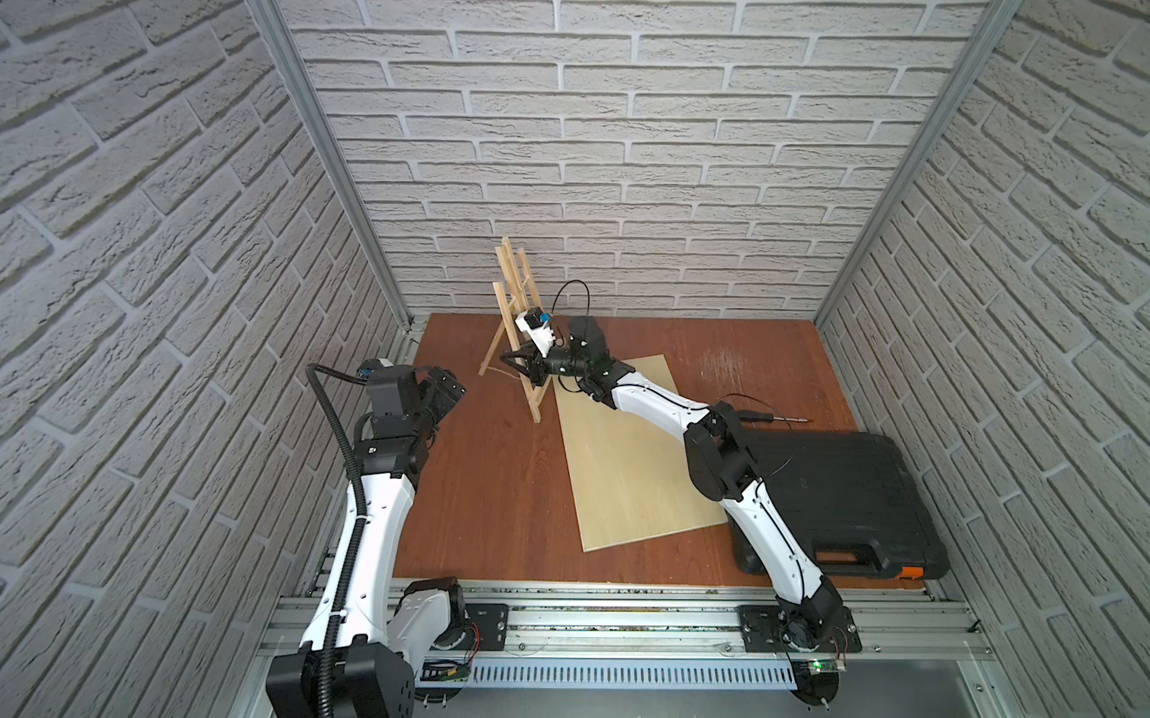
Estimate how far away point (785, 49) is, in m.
0.762
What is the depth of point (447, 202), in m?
0.999
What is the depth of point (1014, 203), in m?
0.686
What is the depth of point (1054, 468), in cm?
62.7
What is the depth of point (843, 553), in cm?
83.3
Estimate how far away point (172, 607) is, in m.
0.575
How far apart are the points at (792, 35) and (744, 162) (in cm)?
22.4
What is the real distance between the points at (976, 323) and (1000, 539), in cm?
36.3
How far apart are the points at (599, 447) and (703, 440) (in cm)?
38.5
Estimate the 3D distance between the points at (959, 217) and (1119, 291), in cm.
30.6
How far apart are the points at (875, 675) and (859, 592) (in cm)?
13.5
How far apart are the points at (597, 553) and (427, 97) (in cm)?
93.2
